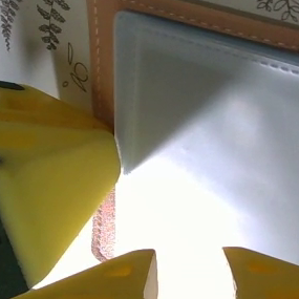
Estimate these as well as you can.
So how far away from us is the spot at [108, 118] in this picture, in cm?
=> ~12.8 centimeters
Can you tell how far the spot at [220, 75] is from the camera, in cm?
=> ~8.9 centimeters
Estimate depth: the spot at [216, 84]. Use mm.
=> ~91 millimeters
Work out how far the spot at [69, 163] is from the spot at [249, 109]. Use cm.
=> ~4.7 centimeters
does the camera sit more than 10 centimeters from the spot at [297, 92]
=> no
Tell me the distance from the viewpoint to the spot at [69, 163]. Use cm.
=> ~10.6 centimeters
